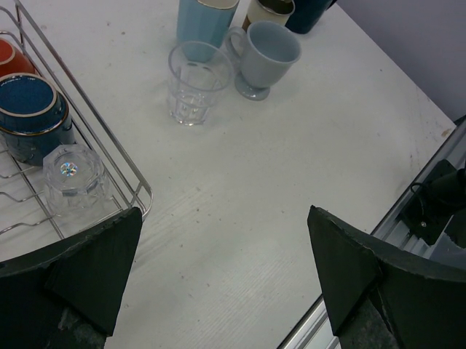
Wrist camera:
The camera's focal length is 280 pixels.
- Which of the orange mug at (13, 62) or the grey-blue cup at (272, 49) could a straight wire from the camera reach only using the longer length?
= the grey-blue cup
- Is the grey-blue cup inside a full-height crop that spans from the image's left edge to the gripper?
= no
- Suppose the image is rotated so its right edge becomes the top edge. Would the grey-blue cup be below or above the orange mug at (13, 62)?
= above
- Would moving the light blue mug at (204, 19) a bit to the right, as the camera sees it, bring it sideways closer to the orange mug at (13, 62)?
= no
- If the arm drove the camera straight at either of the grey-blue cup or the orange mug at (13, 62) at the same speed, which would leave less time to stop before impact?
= the orange mug
